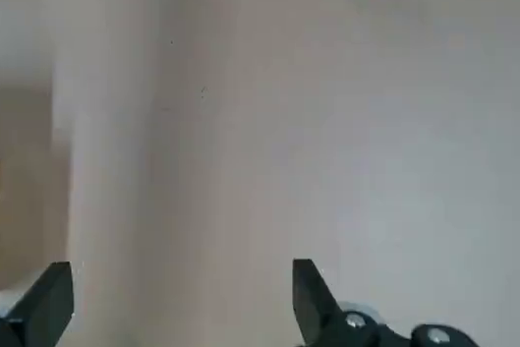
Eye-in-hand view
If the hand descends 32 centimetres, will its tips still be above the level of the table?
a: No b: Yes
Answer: b
